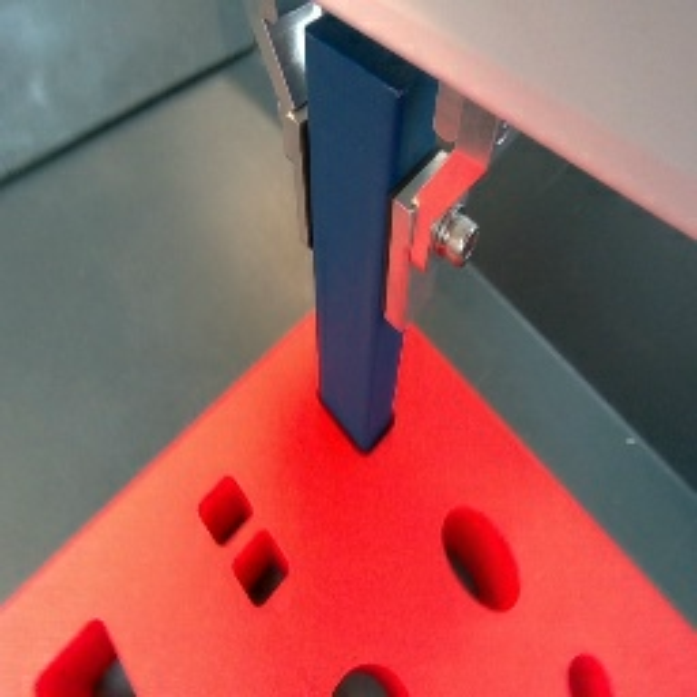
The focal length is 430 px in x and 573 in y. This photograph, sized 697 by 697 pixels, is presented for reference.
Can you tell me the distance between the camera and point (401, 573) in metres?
0.18

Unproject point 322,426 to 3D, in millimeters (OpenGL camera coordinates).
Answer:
(-9, -28, -204)

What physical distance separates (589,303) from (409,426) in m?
0.15

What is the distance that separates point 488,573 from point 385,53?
0.18m

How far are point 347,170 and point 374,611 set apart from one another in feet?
0.42

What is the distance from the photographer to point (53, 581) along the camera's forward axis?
169 mm

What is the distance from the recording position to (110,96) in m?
0.35

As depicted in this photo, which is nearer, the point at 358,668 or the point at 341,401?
the point at 358,668

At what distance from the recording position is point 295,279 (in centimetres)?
30.2

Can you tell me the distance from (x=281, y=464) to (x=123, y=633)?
78mm

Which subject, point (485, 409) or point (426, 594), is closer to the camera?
point (426, 594)

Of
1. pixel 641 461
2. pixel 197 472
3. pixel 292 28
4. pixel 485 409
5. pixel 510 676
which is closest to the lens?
pixel 292 28

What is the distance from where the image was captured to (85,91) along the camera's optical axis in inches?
13.48

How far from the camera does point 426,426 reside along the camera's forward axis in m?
0.21

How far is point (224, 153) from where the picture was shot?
352 mm

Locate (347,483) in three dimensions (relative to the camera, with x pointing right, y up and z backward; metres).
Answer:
(0.003, -0.046, -0.193)

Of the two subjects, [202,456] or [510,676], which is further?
[202,456]

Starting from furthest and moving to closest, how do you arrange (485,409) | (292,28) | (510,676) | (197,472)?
(485,409) → (197,472) → (510,676) → (292,28)

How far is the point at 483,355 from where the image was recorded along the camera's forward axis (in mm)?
285

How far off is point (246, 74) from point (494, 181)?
0.811 ft

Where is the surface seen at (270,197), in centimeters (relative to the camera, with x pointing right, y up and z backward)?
(-5.5, 8.9, -33.4)

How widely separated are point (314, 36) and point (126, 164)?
11.50 inches

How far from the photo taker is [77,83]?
0.34 meters
